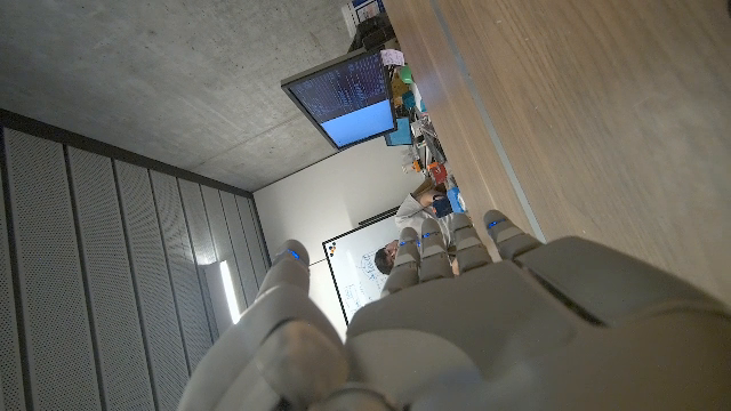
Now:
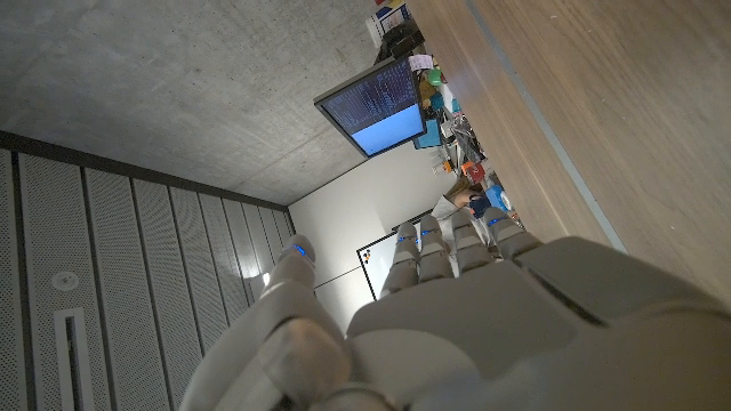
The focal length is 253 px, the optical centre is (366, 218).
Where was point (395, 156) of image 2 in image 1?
[366, 151]
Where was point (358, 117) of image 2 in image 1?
[328, 106]
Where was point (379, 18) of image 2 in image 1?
[355, 7]
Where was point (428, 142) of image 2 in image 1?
[399, 139]
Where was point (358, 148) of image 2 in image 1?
[327, 139]
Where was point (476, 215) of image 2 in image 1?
[439, 214]
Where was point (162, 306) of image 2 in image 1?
[98, 291]
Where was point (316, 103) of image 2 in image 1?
[283, 85]
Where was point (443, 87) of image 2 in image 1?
[414, 86]
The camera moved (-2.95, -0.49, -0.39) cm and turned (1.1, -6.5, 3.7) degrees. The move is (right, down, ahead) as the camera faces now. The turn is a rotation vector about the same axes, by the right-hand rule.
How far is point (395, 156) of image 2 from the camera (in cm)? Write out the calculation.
Same point in image 1: (366, 151)
Lens distortion: small
With the camera's turn undone = (366, 151) rotated by (-1.1, 6.5, -3.7) degrees = (391, 155)
Parallax in x = 391 - 395 = -4 px, too small to triangulate
Depth ≈ 253.2 cm
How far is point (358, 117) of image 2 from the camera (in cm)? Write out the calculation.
Same point in image 1: (328, 106)
Lens distortion: small, but non-square pixels can throw off triangulation
Depth ≈ 106.7 cm
